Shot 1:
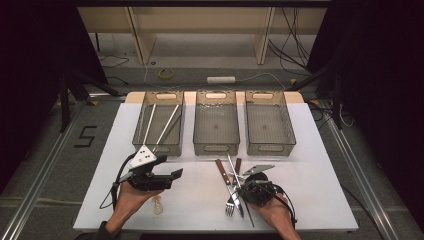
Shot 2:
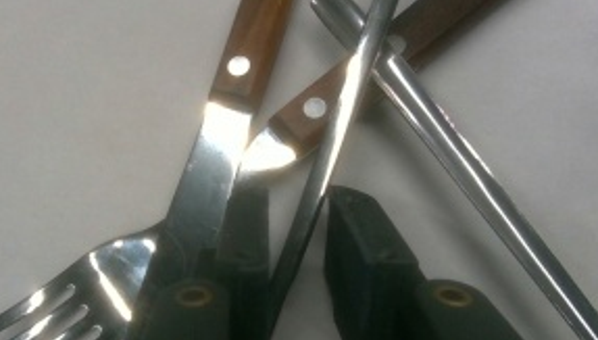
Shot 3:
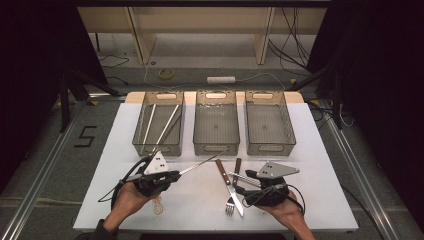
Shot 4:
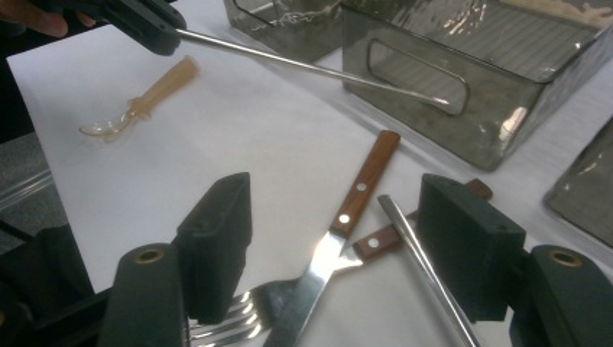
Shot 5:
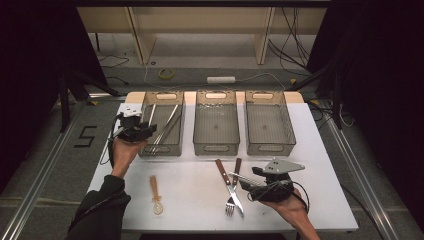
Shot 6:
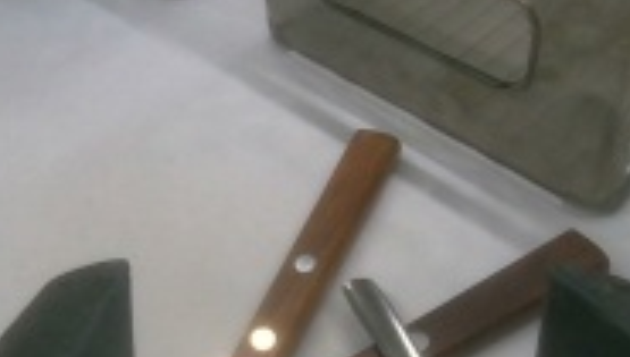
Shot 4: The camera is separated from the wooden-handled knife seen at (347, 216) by 19.5 cm.
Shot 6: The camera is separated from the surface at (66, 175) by 25.6 cm.
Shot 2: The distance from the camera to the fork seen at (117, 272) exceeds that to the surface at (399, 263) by 3.6 cm.
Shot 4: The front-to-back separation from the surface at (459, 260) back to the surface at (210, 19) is 32.9 cm.
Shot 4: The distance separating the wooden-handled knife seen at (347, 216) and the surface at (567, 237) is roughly 13.2 cm.
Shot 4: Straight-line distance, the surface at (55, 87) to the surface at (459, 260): 41.9 cm.
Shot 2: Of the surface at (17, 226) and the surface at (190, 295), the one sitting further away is the surface at (17, 226).
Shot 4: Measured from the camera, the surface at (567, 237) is 18.7 cm away.
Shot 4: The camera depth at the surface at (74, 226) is 22.2 cm.
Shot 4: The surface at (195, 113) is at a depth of 29.0 cm.
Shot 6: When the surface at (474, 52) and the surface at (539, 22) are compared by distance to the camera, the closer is the surface at (539, 22).
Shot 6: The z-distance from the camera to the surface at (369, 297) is 20.1 cm.
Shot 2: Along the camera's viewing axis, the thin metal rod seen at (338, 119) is 10.5 cm out.
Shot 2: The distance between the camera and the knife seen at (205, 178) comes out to 11.1 cm.
